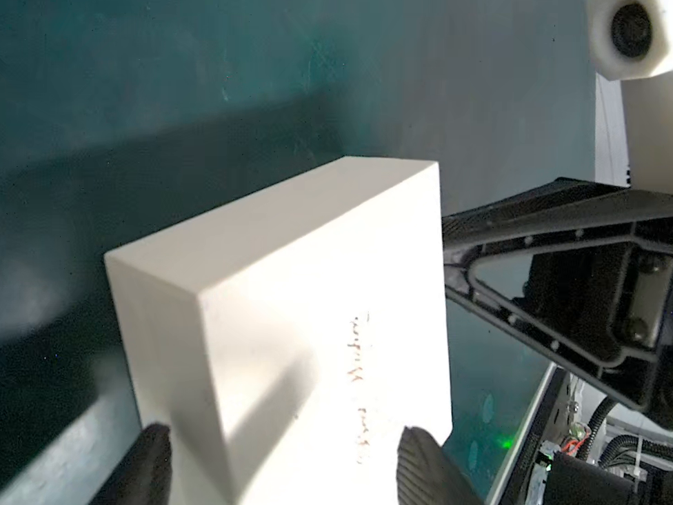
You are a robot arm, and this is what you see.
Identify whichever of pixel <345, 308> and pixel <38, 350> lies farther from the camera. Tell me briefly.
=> Pixel <345, 308>, I'd say.
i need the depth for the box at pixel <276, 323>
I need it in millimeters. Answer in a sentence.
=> Its depth is about 95 millimeters.
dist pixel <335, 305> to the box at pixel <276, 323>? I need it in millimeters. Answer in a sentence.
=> I get 17 millimeters.
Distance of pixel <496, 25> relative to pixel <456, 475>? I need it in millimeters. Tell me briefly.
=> Roughly 227 millimeters in a straight line.
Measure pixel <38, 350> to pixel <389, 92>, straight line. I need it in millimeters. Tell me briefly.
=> Roughly 139 millimeters.
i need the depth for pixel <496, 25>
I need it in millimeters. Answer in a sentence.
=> It's roughly 245 millimeters from the lens.
